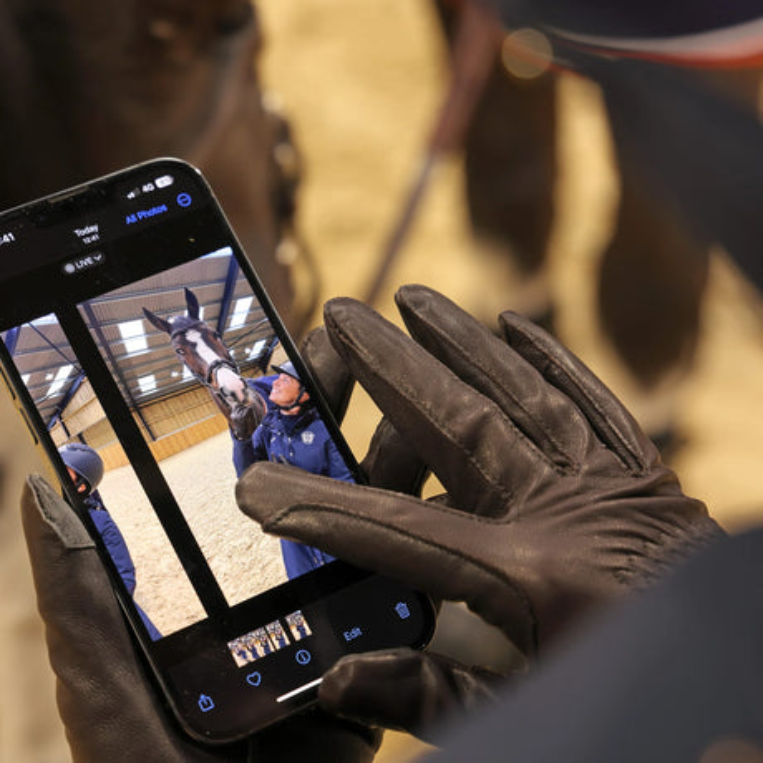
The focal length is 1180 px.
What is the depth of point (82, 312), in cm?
48.3
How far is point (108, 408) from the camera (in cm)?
48.1
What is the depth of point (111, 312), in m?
0.485
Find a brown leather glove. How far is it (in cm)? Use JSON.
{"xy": [496, 473], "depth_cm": 45.9}
